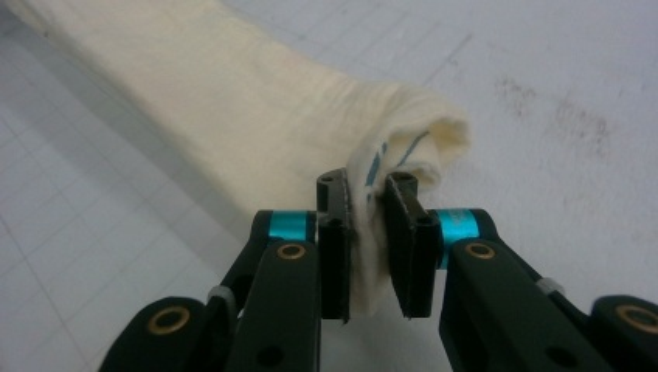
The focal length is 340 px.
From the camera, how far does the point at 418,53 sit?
0.170 metres

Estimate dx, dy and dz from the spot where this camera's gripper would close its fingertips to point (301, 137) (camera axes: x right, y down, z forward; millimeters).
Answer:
(-19, -25, 18)

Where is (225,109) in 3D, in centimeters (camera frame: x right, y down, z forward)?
(-4.3, -3.2, 14.3)

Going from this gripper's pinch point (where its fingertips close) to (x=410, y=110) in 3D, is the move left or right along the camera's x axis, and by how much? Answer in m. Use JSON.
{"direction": "right", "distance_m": 0.018}

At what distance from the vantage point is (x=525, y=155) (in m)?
0.130

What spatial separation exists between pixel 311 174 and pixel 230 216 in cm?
3.4

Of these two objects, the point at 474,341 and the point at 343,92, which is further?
the point at 343,92

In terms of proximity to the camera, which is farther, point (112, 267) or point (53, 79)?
point (53, 79)

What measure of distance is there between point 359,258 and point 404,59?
118mm

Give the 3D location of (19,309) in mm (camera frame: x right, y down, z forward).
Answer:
(-114, 46, 124)

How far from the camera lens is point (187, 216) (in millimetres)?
136

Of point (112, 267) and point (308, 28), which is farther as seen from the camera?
point (308, 28)

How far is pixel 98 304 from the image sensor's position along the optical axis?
121 mm

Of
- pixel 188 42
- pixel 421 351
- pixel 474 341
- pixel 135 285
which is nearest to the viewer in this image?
pixel 474 341

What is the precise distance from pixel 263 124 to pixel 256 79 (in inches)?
1.20

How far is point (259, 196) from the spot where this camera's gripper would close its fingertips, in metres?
0.033

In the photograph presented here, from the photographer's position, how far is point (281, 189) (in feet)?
0.382

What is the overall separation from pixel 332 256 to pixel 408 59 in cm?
12.9

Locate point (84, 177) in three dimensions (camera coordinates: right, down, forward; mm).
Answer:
(-113, -4, 154)

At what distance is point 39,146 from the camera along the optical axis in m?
0.170

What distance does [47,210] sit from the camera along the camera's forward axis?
147mm

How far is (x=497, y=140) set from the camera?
136 mm

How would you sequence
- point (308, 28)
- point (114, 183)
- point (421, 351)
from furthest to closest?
point (308, 28) → point (114, 183) → point (421, 351)

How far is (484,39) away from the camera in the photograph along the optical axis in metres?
0.169

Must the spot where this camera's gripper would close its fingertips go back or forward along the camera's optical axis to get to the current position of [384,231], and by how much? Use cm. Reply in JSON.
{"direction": "back", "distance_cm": 1.9}

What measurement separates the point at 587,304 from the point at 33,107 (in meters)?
0.271

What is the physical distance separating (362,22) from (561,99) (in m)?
0.109
